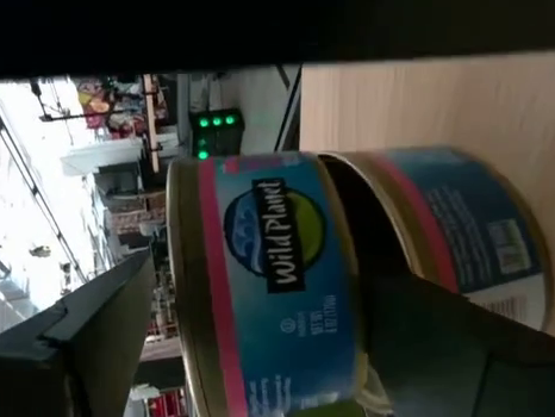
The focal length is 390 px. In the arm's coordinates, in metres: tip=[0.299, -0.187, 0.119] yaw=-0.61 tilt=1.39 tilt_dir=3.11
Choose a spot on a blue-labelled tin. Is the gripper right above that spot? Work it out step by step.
Blue-labelled tin: at (257, 274)
Where the gripper would land: (494, 219)
Error right in the image ≈ 0.008 m (as if seen from straight overhead; perspective puts the point's pixel left of the landing spot)
Error up in the image ≈ 0.010 m (as if seen from straight overhead; perspective puts the point's pixel below the landing spot)
Image right, in the arm's axes = (cos(yaw), sin(yaw)) = (cos(-0.61), sin(-0.61)) = (0.820, -0.573)
Image up, in the arm's axes = (-sin(yaw), cos(yaw)) = (0.573, 0.820)
Move = error right · image right + error up · image up = 0.008 · (0.820, -0.573) + 0.010 · (0.573, 0.820) = (0.012, 0.004) m
Goal = tip + move = (0.299, -0.187) + (0.012, 0.004) = (0.311, -0.183) m
Distance to move = √(0.012² + 0.004²) = 0.013 m
Lined up (within 0.02 m)? 0.013 < 0.02, so yes
